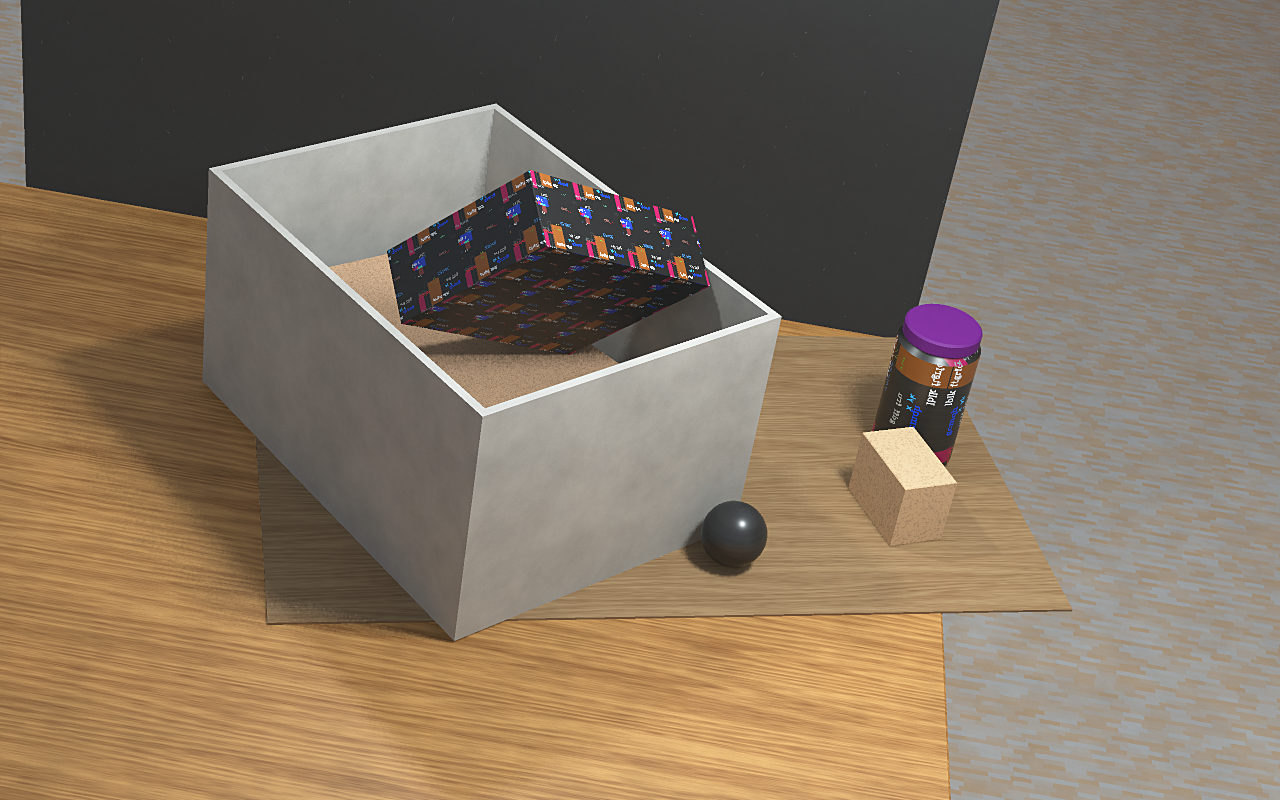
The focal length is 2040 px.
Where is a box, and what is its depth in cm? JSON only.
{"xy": [546, 265], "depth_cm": 157.3}
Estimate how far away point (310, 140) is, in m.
2.257
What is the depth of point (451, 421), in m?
1.522
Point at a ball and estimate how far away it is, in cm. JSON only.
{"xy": [734, 534], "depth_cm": 170.0}
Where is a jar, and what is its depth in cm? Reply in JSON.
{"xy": [931, 375], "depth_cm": 182.2}
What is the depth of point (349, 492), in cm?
168.0
